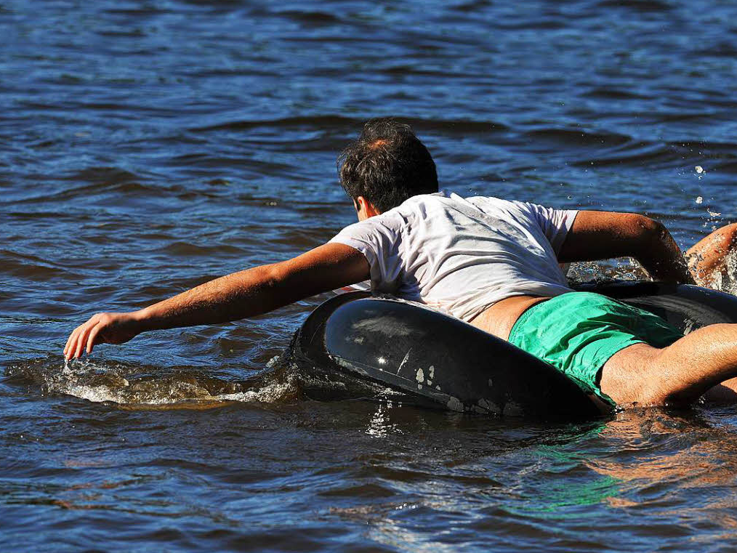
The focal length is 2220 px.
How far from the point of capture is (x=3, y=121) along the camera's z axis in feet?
81.8

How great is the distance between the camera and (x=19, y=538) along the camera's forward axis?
7.55 meters

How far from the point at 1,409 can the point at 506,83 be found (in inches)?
793

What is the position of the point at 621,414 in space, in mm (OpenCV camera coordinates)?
(1113, 608, 9798)

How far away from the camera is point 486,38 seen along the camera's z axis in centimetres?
3594

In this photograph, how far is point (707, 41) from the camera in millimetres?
35158

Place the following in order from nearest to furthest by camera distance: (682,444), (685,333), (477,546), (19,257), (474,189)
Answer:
(477,546) < (682,444) < (685,333) < (19,257) < (474,189)

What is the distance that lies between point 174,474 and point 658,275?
4.61 metres

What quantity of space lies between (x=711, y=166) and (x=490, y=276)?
1216cm

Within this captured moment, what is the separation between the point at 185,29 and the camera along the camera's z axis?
3621cm

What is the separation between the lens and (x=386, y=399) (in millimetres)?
10118

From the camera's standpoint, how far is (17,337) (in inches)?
513

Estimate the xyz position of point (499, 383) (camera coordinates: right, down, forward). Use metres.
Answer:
(0.57, 0.46, 9.59)

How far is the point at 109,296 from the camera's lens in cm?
1489

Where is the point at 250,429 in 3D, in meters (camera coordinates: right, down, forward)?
(-0.52, 0.68, 9.84)

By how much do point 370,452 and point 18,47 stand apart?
24.4 meters

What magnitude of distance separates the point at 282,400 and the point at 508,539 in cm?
336

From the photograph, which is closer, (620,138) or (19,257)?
(19,257)

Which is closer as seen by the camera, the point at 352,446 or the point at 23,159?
the point at 352,446

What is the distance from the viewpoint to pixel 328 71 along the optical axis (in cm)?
3086

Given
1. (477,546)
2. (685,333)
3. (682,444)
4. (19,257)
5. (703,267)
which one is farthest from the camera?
(19,257)

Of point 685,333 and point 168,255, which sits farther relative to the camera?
point 168,255

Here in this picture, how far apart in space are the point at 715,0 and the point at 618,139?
61.1ft
